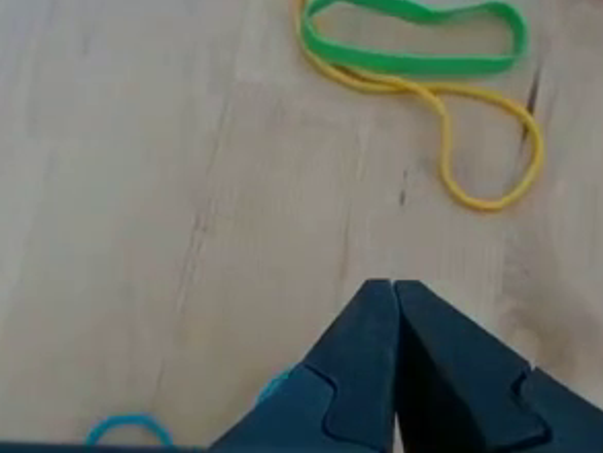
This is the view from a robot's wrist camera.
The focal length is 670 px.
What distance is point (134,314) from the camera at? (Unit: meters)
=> The camera is 0.192m from point (134,314).
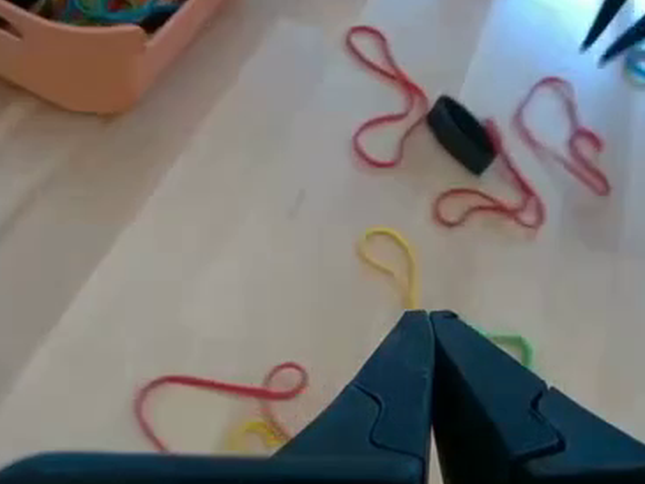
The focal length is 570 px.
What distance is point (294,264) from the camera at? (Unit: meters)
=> The camera is 0.318m from point (294,264).
